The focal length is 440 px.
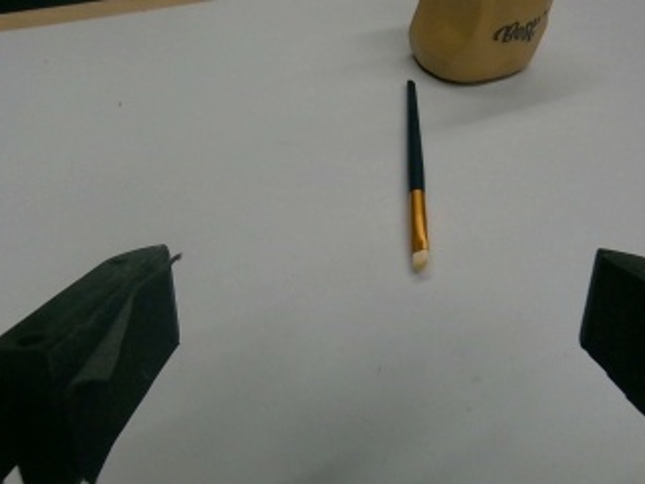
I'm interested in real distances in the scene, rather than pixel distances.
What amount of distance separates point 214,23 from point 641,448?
0.358 m

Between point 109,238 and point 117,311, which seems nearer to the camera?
point 117,311

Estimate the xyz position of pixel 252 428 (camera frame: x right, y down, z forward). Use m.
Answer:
(-0.021, 0.058, 0.135)

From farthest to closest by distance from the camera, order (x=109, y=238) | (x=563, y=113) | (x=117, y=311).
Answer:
(x=563, y=113)
(x=109, y=238)
(x=117, y=311)

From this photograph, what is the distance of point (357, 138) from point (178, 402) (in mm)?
158

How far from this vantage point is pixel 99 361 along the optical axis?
6.5 cm

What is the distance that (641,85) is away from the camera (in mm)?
277

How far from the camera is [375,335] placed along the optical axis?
0.156m

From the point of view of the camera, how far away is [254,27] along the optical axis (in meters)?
0.332

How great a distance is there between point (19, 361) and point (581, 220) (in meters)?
0.211

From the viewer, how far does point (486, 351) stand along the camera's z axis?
151 millimetres

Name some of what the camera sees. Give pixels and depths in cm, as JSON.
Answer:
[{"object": "thin brush", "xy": [416, 168], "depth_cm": 21.1}]

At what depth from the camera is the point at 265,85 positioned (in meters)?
0.273

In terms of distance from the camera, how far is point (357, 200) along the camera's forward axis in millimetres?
203

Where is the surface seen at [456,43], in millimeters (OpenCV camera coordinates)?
(80, -118, 255)

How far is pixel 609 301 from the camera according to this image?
0.276 feet

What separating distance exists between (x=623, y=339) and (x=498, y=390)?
0.224 ft

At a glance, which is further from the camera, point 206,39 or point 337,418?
point 206,39
